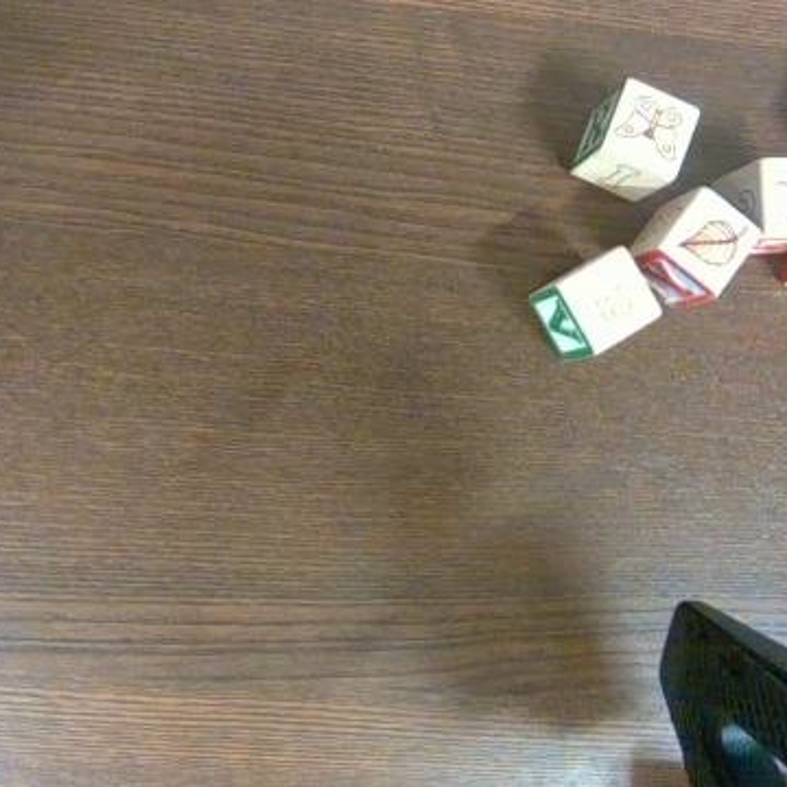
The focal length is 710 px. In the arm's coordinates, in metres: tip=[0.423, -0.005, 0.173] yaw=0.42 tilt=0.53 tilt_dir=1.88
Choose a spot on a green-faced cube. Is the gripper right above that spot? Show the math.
Green-faced cube: at (597, 304)
Spot straight below the gripper: (288, 513)
Gap right in the image ≈ 0.109 m
Gap up in the image ≈ 0.078 m
Image right, in the arm's axes = (cos(yaw), sin(yaw)) = (cos(0.42), sin(0.42)) = (0.913, 0.408)
Image up, in the arm's axes = (-sin(yaw), cos(yaw)) = (-0.408, 0.913)
Move = gap right × image right + gap up × image up = 0.109 × (0.913, 0.408) + 0.078 × (-0.408, 0.913) = (0.068, 0.116) m
New position = tip + move = (0.423, -0.005) + (0.068, 0.116) = (0.491, 0.111) m
Length of the move = √(0.068² + 0.116²) = 0.134 m
Lined up (within 0.02 m)? 0.134 ≥ 0.02, so no
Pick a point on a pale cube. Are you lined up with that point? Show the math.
Pale cube: at (632, 149)
Spot straight below the gripper: (288, 513)
Gap right in the image ≈ 0.123 m
Gap up in the image ≈ 0.136 m
Image right, in the arm's axes = (cos(yaw), sin(yaw)) = (cos(0.42), sin(0.42)) = (0.913, 0.408)
Image up, in the arm's axes = (-sin(yaw), cos(yaw)) = (-0.408, 0.913)
Move = gap right × image right + gap up × image up = 0.123 × (0.913, 0.408) + 0.136 × (-0.408, 0.913) = (0.057, 0.174) m
New position = tip + move = (0.423, -0.005) + (0.057, 0.174) = (0.480, 0.169) m
Length of the move = √(0.057² + 0.174²) = 0.183 m
Lined up (within 0.02 m)? 0.183 ≥ 0.02, so no
